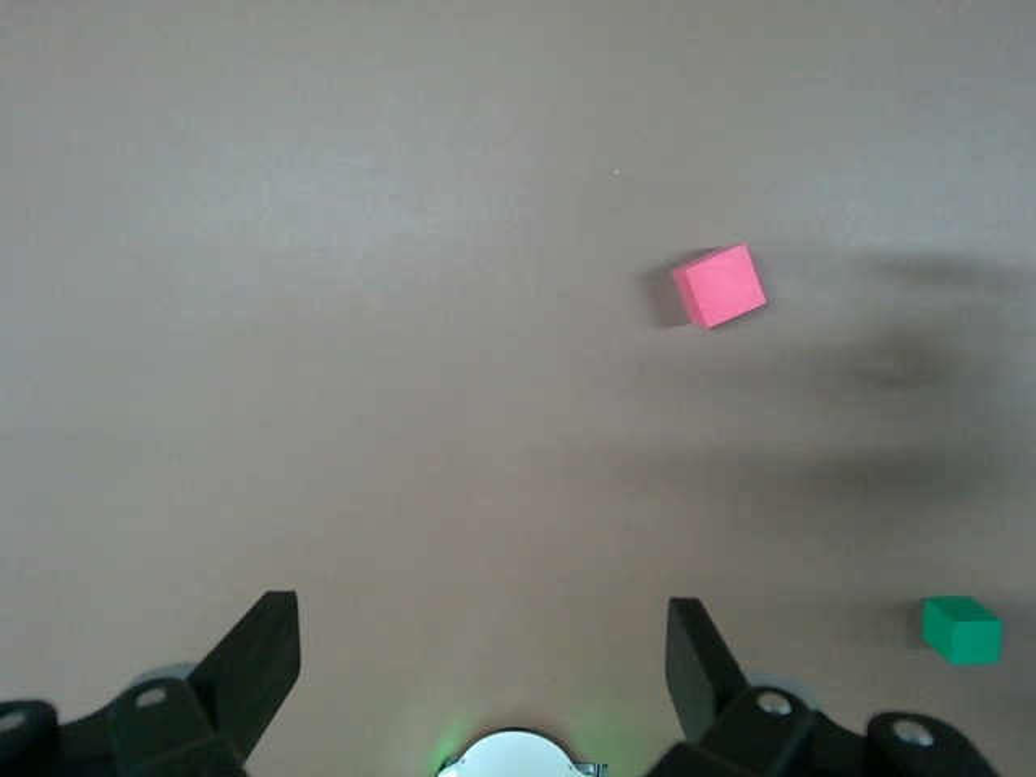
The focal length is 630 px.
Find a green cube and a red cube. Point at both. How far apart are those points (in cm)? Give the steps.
Green cube: at (963, 628), depth ≈ 64.3 cm
Red cube: at (721, 287), depth ≈ 57.5 cm
Gap across the image ≈ 43.7 cm
Depth gap = 64.3 − 57.5 = 6.8 cm
Straight-line distance = √(gap across the image² + depth gap²) = √(43.7² + 6.8²) = 44.2 cm
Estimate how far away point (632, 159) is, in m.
0.611
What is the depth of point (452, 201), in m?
0.622
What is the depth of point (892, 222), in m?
0.616
